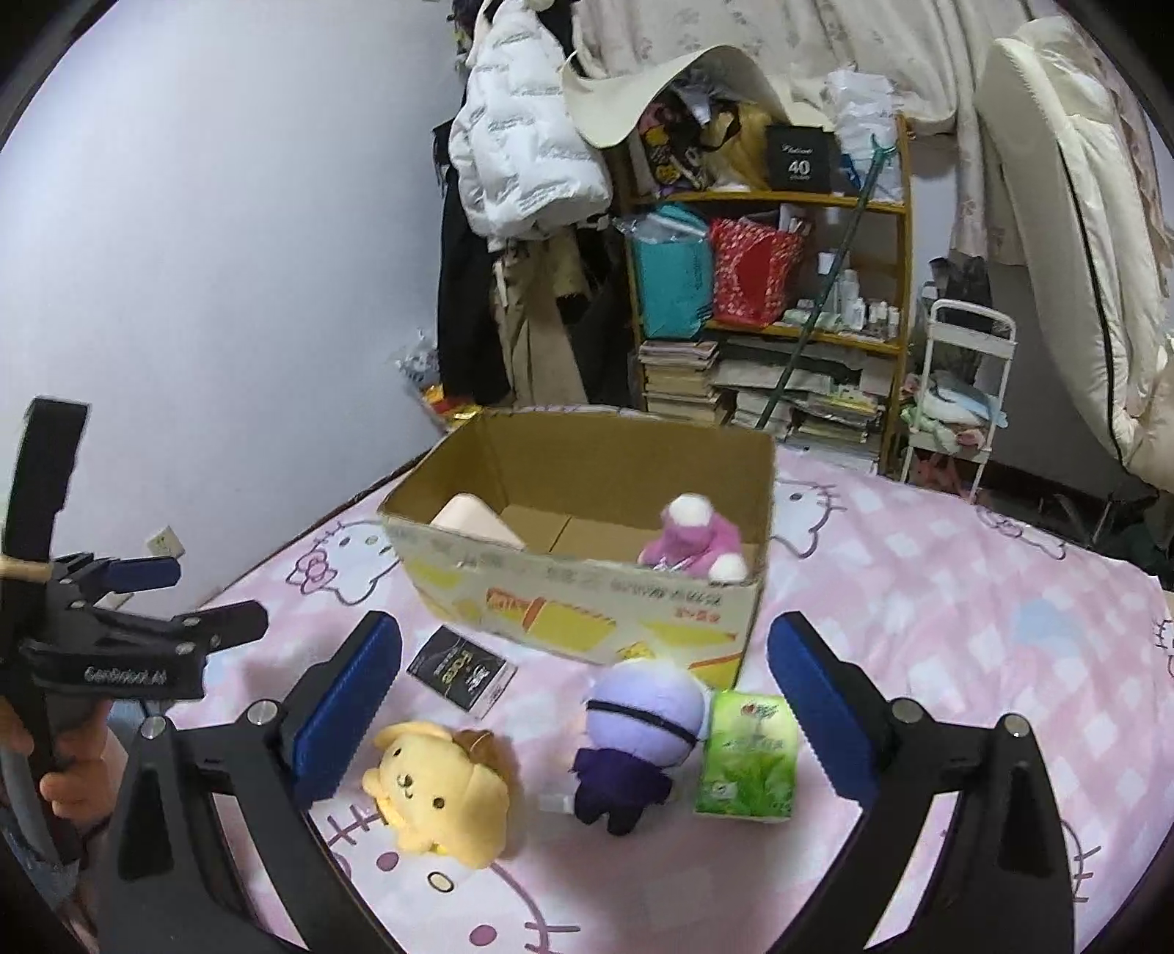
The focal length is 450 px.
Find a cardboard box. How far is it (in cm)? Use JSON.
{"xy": [588, 610], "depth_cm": 25.0}
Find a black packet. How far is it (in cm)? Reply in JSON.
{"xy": [463, 668], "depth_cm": 28.0}
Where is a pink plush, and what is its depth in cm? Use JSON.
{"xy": [694, 536], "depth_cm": 22.2}
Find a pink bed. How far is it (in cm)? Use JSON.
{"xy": [954, 588], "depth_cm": 28.0}
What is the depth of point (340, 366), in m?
1.088
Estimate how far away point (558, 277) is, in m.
1.097
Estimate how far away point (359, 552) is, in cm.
43.5
